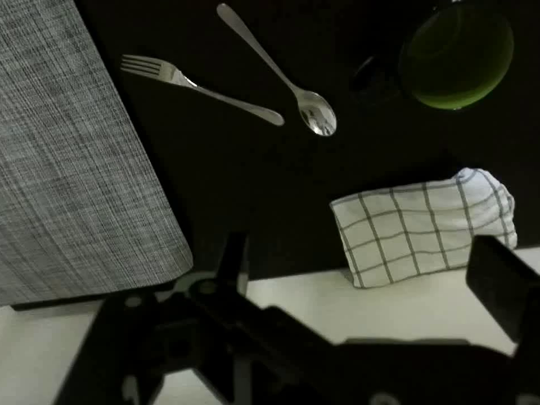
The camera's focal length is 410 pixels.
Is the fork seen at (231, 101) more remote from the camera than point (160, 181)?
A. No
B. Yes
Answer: A.
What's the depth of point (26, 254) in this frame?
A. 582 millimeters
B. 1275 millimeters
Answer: A.
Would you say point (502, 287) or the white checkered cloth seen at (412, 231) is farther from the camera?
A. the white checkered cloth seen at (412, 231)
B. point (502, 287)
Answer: A.
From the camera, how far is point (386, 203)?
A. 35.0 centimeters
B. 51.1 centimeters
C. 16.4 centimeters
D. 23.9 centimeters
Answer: B.
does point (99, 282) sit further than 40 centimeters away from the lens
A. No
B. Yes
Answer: B.
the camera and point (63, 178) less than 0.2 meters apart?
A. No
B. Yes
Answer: A.
